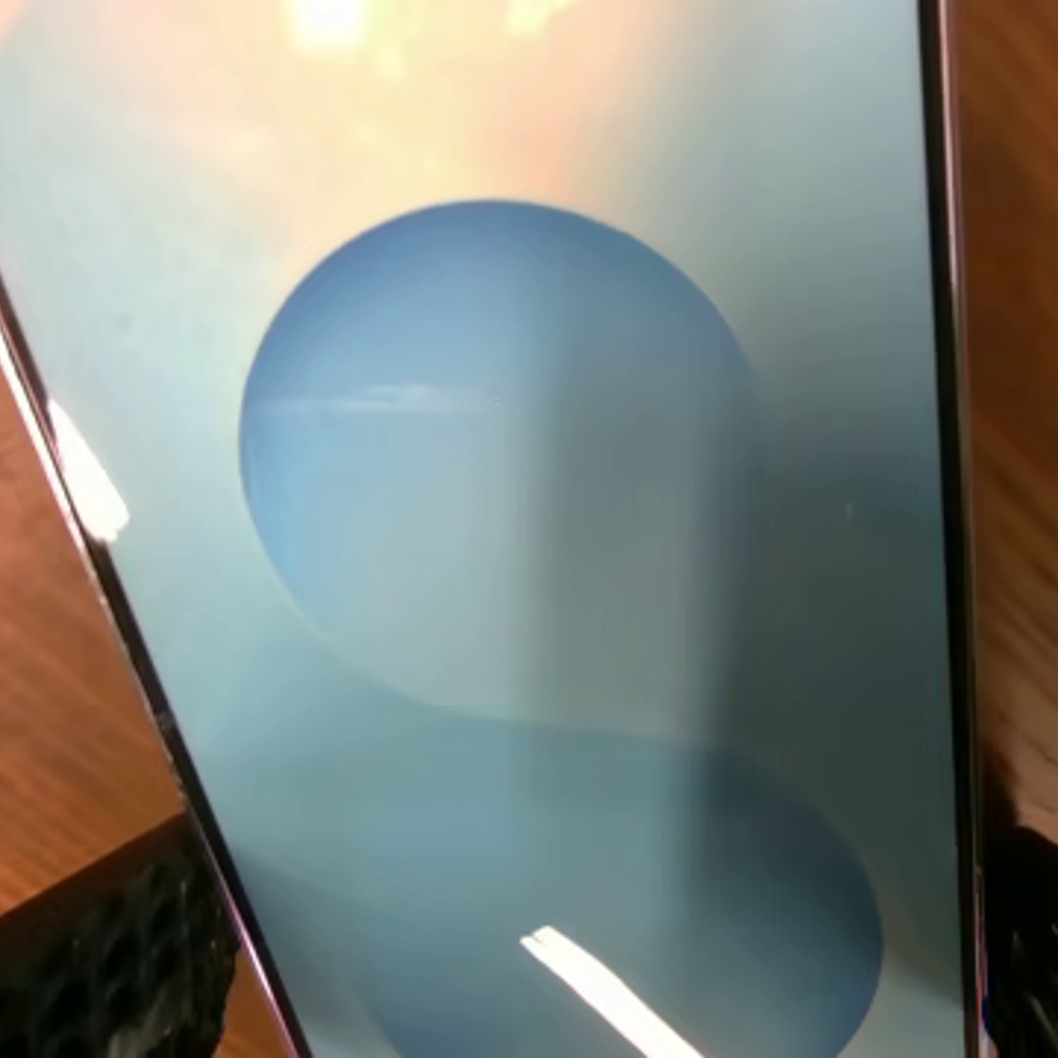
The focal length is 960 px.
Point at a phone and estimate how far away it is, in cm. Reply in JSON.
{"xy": [462, 277], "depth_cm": 7.4}
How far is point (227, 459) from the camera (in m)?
0.079
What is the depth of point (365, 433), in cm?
7.8
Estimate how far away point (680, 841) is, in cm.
9.0
